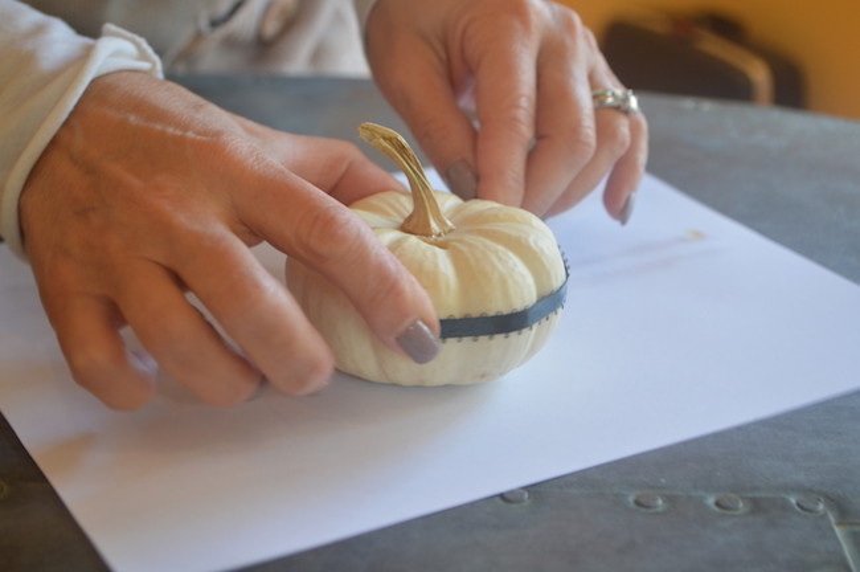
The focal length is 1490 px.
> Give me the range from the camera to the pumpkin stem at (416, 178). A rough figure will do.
421 mm
